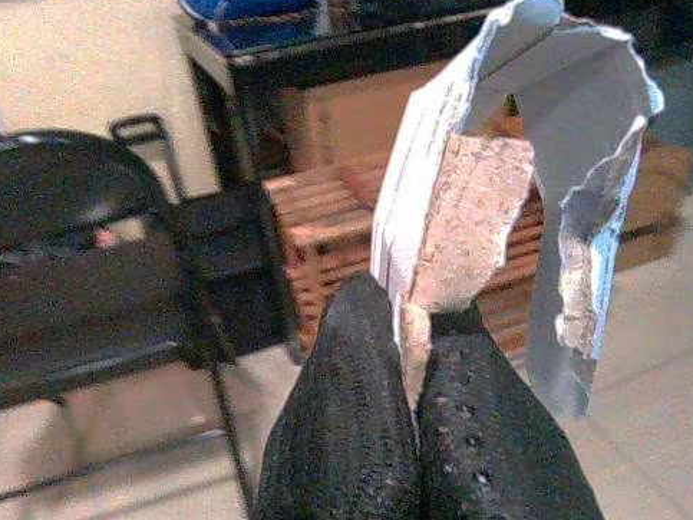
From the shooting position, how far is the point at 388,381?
0.220 ft

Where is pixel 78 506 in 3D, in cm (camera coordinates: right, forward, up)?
(-44.8, 97.4, -41.1)

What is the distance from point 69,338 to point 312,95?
0.540 metres

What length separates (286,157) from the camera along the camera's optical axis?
3.492 ft

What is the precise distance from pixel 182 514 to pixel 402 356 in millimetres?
995

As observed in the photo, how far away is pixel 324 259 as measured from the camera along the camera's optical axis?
40.87 inches

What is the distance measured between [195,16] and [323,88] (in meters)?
0.378

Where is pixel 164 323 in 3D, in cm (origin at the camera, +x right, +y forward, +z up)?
(-25.8, 82.7, -9.0)

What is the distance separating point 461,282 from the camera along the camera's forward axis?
0.252 ft

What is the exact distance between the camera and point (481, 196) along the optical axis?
0.243ft

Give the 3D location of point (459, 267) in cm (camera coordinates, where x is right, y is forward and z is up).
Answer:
(1.5, 7.6, -0.1)

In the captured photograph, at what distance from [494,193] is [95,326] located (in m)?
0.862

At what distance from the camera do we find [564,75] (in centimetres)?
8.0

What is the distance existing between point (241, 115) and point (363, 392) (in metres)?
0.951

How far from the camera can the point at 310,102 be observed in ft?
3.268

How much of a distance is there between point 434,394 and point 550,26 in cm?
4.8

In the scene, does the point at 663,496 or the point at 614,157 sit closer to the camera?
the point at 614,157

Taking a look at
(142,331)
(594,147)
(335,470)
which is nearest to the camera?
(335,470)

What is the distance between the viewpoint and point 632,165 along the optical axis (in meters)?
0.079

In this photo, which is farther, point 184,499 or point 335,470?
point 184,499

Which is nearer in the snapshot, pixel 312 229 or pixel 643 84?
pixel 643 84

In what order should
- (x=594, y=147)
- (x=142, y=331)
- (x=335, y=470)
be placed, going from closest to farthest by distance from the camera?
1. (x=335, y=470)
2. (x=594, y=147)
3. (x=142, y=331)

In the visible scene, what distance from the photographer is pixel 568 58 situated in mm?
78
